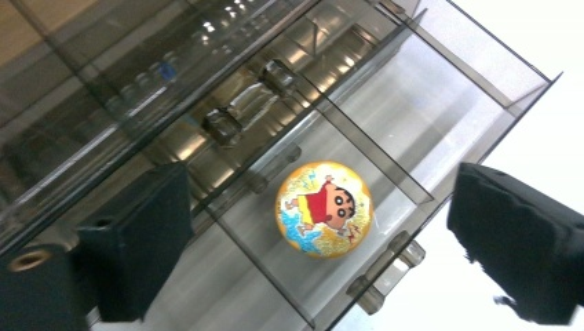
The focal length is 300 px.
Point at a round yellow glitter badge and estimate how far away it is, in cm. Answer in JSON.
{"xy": [322, 200], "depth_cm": 13.6}
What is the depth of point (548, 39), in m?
0.205
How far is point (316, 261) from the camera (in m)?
0.166
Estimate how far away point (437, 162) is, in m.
0.181
